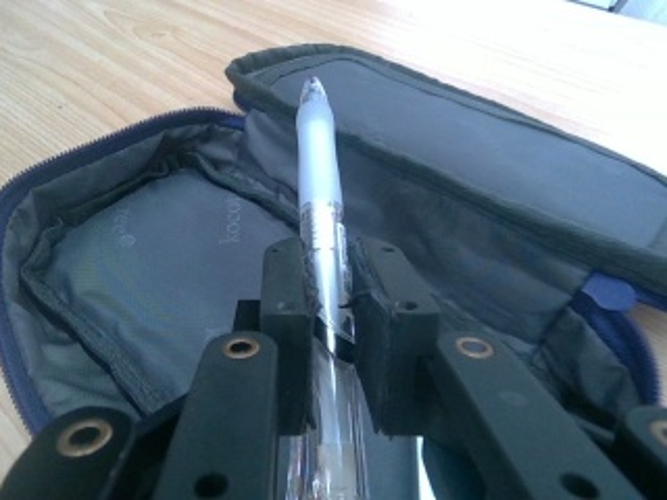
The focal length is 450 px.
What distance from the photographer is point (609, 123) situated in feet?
0.84

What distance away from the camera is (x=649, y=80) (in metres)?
0.28

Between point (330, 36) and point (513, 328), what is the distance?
0.756 feet

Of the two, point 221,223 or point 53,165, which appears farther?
point 221,223

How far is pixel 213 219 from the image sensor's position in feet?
0.64

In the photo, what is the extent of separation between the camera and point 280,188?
204 mm

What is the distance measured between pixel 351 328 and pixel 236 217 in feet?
0.38

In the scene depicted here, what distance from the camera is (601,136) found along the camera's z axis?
0.815ft

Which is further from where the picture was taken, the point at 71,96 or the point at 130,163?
the point at 71,96

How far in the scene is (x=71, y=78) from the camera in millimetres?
274

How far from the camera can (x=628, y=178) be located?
0.620 ft

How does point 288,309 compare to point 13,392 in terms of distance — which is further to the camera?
point 13,392

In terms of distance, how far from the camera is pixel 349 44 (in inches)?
11.78

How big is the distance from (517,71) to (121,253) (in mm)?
248

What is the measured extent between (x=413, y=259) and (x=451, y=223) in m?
0.02

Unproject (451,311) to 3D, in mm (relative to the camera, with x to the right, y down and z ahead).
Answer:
(43, 23, 172)

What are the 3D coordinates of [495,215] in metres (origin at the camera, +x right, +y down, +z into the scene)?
(0.054, -0.012, 0.159)
